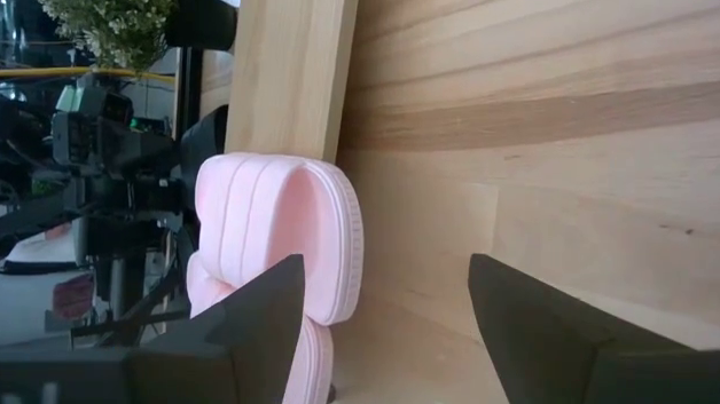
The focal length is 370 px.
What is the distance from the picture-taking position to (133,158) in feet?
1.45

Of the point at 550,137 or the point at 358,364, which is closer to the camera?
the point at 550,137

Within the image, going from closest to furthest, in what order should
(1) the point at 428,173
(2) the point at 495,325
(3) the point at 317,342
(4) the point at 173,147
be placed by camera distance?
(2) the point at 495,325 → (3) the point at 317,342 → (1) the point at 428,173 → (4) the point at 173,147

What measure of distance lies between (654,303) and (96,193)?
667 mm

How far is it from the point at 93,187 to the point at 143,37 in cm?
25.6

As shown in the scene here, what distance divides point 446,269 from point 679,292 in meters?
0.12

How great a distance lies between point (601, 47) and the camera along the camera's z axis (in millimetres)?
177

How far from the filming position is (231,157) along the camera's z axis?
26.7 centimetres

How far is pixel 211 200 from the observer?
0.26 m

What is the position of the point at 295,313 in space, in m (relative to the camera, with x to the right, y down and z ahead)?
(-0.016, 0.028, 0.092)

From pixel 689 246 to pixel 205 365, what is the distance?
7.26 inches

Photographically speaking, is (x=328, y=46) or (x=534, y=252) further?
(x=328, y=46)

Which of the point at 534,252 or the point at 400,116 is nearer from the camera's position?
the point at 534,252

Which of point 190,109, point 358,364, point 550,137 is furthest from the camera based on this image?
point 190,109

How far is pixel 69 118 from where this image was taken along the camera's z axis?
391mm

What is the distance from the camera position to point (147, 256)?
0.97 meters

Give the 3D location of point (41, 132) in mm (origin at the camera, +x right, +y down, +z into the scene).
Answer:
(-385, -85, 442)

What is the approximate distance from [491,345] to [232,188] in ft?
0.65

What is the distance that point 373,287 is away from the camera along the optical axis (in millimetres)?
293

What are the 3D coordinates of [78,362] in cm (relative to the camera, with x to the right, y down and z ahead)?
(-2.6, 1.5, 3.4)

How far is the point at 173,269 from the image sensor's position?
0.66 meters

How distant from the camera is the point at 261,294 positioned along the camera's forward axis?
0.250ft

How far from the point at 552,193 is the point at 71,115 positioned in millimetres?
465
